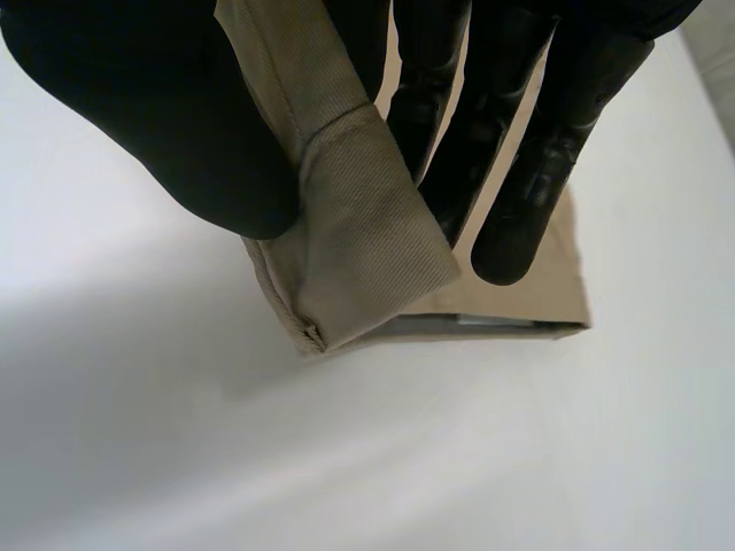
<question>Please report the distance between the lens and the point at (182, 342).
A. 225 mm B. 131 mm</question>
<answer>A. 225 mm</answer>
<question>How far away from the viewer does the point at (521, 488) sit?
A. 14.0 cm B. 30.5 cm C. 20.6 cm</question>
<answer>B. 30.5 cm</answer>
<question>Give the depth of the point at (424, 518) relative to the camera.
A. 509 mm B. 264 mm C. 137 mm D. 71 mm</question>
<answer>B. 264 mm</answer>
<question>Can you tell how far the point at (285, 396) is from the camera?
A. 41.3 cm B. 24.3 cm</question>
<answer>B. 24.3 cm</answer>
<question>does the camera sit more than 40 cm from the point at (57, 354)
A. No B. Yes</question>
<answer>A. No</answer>
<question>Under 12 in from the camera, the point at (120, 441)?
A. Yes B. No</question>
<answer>A. Yes</answer>
